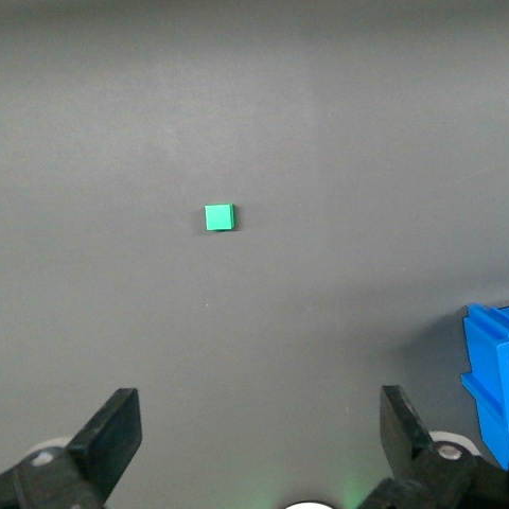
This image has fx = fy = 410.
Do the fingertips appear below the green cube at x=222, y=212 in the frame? yes
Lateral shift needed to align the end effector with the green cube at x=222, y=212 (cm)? 8.4 cm to the left
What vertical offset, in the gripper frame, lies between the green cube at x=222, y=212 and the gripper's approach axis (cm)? 9.1 cm up
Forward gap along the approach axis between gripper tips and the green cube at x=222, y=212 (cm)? about 43.2 cm
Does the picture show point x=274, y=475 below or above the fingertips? below
